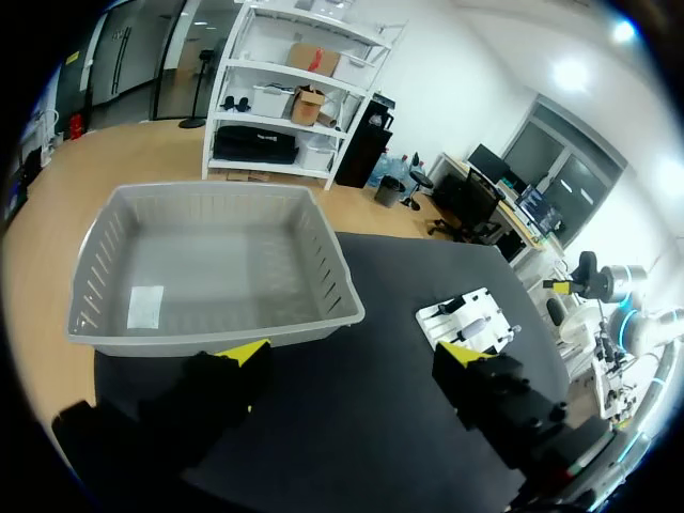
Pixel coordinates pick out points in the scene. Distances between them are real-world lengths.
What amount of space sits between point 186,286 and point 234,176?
168.9 centimetres

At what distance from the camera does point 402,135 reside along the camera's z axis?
2187 millimetres

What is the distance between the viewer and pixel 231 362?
0.229ft

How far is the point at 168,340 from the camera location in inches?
5.49

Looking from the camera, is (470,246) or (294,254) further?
(470,246)

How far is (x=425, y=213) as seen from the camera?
8.594ft

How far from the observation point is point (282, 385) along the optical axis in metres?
0.21

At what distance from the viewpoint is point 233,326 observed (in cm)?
24.2

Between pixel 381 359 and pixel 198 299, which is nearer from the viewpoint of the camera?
pixel 198 299

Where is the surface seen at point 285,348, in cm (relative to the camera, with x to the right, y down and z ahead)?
(-7.9, 10.5, 24.7)

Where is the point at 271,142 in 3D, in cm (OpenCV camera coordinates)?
(-66.3, -98.4, 159.7)

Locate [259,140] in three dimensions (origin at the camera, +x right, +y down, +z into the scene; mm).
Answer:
(-759, -988, 1538)

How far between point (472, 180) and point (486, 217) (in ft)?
1.28

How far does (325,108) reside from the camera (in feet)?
5.85

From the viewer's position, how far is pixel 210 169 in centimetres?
150.7

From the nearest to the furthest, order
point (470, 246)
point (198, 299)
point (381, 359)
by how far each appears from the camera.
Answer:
point (198, 299)
point (381, 359)
point (470, 246)

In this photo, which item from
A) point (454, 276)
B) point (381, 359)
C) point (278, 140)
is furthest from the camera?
point (278, 140)

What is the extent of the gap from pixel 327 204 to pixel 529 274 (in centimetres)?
252.1

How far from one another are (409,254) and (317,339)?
29.8cm

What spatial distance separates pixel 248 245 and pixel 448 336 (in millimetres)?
374

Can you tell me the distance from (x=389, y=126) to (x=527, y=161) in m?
2.13

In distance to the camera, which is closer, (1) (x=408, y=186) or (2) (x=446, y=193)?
(1) (x=408, y=186)

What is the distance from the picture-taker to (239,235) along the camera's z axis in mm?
338
